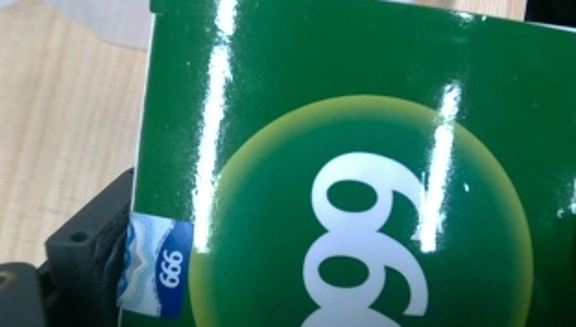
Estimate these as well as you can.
Between the green box located at x=359, y=202 and pixel x=235, y=209, how far is it (inches)? Answer in JSON. -> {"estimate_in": 0.8}
Guess how far the green box located at x=359, y=202 is from the lens. [inches] Answer in JSON. -> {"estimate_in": 2.7}
Estimate the distance between the camera and pixel x=246, y=87. [inches] Answer in JSON. -> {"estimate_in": 2.7}
Could you estimate how far pixel x=414, y=278 is from the camera (inches)? Answer in JSON. -> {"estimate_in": 2.7}
Camera-to-pixel x=477, y=180 range (inches)? Answer in JSON. -> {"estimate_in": 2.7}
What is the distance between the camera and pixel x=370, y=324 (inches)? Answer in JSON. -> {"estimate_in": 2.7}
Pixel x=421, y=87 — depth (inches)? Answer in JSON. -> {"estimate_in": 2.7}
Judge whether pixel x=235, y=209 lies more than 6.4 in away from the camera. Answer in JSON. -> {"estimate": false}
